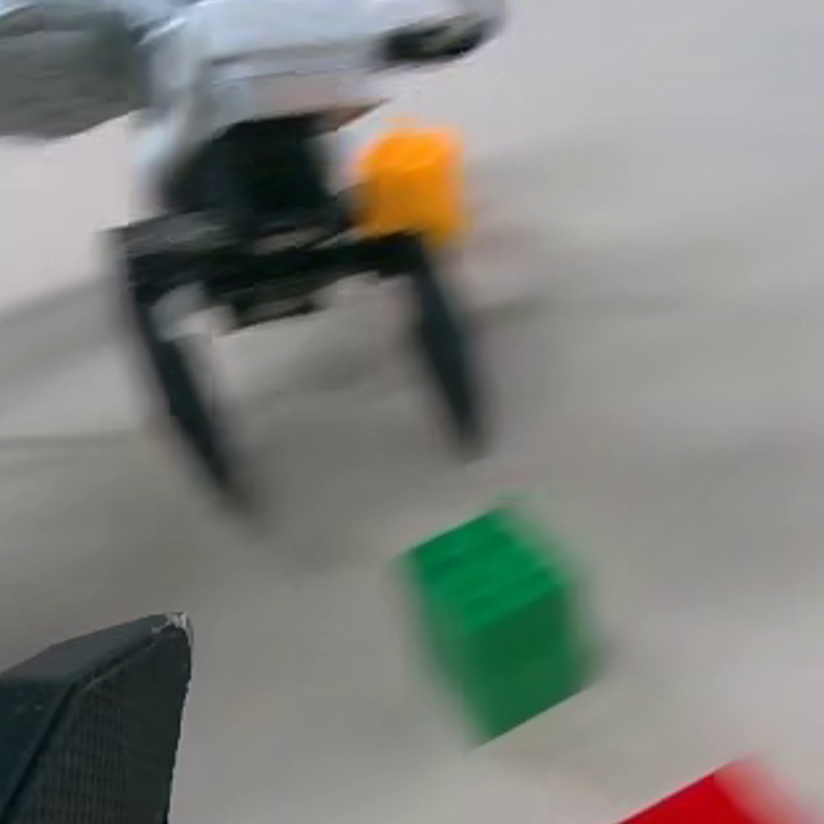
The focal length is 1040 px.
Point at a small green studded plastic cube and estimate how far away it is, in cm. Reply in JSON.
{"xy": [495, 595], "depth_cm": 21.4}
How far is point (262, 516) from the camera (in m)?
0.30
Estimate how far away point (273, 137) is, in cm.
26.2
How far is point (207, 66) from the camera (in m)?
0.24
